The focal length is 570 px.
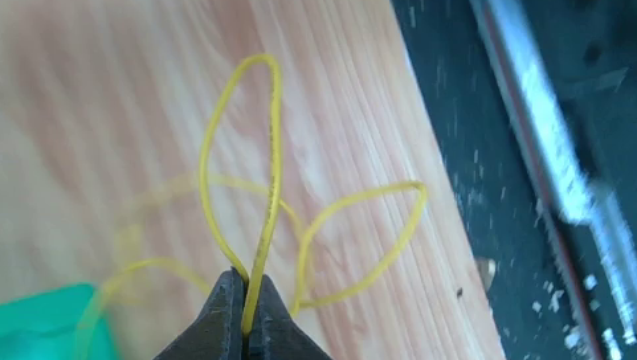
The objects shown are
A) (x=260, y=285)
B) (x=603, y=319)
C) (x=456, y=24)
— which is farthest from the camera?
(x=456, y=24)

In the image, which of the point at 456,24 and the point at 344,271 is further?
the point at 456,24

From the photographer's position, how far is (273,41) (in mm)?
253

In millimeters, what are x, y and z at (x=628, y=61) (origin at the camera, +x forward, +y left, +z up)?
(247, -122, 47)

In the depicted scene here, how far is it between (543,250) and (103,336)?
0.188m

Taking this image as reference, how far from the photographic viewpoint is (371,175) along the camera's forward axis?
0.813ft

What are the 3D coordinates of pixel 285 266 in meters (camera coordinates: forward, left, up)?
(0.244, 0.015, -0.037)

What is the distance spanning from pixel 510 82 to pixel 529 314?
0.099 meters

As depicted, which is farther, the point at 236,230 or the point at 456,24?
the point at 456,24

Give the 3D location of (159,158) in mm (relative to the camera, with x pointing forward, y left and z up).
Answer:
(248, 71, 10)

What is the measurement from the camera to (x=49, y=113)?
0.250 m

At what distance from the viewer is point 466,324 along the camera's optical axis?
0.242 metres

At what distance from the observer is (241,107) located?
0.250 meters

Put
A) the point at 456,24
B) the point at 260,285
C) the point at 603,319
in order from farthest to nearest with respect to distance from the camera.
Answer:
1. the point at 456,24
2. the point at 603,319
3. the point at 260,285

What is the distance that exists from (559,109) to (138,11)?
0.185 m

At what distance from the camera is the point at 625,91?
0.809ft

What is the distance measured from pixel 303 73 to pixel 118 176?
93 millimetres

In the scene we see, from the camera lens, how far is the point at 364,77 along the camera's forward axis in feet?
0.825

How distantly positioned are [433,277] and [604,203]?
7.4cm

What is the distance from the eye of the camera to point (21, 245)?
24.4 centimetres

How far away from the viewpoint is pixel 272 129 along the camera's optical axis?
246 millimetres

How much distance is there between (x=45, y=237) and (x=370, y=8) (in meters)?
0.175

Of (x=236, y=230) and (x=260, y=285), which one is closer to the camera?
(x=260, y=285)
